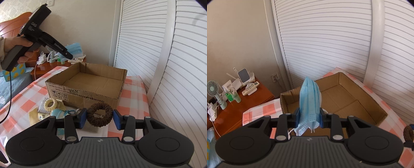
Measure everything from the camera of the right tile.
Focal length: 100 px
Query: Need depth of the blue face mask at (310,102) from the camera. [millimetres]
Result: 133 millimetres.
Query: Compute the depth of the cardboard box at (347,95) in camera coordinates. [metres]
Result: About 0.351 metres.
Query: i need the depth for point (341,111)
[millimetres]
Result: It's roughly 302 millimetres from the lens.
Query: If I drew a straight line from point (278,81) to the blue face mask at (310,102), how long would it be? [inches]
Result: I get 37.7 inches.
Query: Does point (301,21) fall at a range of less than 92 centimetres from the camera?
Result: Yes.
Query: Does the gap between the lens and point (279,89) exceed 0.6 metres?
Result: Yes.
